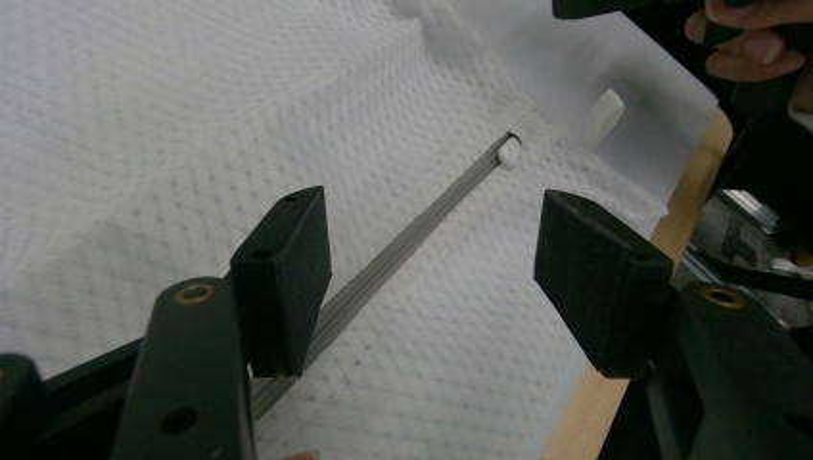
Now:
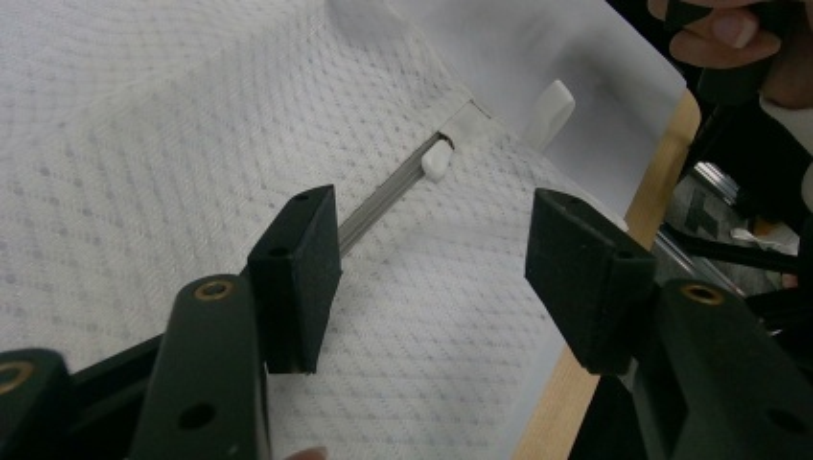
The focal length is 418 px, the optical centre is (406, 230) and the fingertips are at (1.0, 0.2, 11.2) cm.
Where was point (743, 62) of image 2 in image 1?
[772, 75]
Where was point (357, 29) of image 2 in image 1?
[444, 51]
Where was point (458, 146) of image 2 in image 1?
[525, 144]
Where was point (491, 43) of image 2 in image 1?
[548, 63]
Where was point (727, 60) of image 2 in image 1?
[758, 74]
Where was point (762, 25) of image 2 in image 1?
[787, 43]
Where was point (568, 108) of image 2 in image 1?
[618, 112]
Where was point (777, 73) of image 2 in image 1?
[802, 86]
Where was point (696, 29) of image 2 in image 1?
[729, 49]
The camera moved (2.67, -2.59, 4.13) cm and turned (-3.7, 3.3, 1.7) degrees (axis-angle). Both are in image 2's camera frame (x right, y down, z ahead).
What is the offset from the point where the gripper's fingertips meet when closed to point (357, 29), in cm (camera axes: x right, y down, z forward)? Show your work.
Match in image 1: (444, 51)
Lens distortion: small
Corrected for the turn = (444, 51) rotated by (3.7, -3.3, -1.7) degrees = (415, 18)
Disparity in x = 415 - 357 = 58 px
Pixels from centre = 415 - 406 = 9 px
Depth = (focal length · move right - pixels from centre · move ahead) / disparity = (418 · 2.67 - 9 · 4.13) / 58 = (1116.06 - 37.17) / 58 = 1078.89 / 58 = 18.6 cm
Right of the camera = (x - centre x) · depth / focal length = (357 - 406) · 18.6 / 418 = -2.2 cm
Down from the camera = (y - centre y) · depth / focal length = (29 - 230) · 18.6 / 418 = -8.9 cm
From the fingertips = (right, down, depth) - fingertips = (-2.2, -8.9, 18.6) - (1.0, 0.2, 11.2) = (-3.2, -9.1, 7.4) cm
Would the fingertips close on that exact spot? no
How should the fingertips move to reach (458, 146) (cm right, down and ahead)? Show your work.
Match in image 1: (525, 144)
Lens distortion: small
Corrected for the turn = (525, 144) rotated by (3.7, -3.3, -1.7) degrees = (498, 114)
Disparity in x = 498 - 458 = 40 px
Pixels from centre = 498 - 406 = 92 px
Depth = (focal length · move right - pixels from centre · move ahead) / disparity = (418 · 2.67 - 92 · 4.13) / 40 = (1116.06 - 379.96) / 40 = 736.1 / 40 = 18.4 cm
Right of the camera = (x - centre x) · depth / focal length = (458 - 406) · 18.4 / 418 = 2.3 cm
Down from the camera = (y - centre y) · depth / focal length = (146 - 230) · 18.4 / 418 = -3.7 cm
From the fingertips = (right, down, depth) - fingertips = (2.3, -3.7, 18.4) - (1.0, 0.2, 11.2) = (1.3, -3.9, 7.2) cm
Would the fingertips close on that exact spot? no
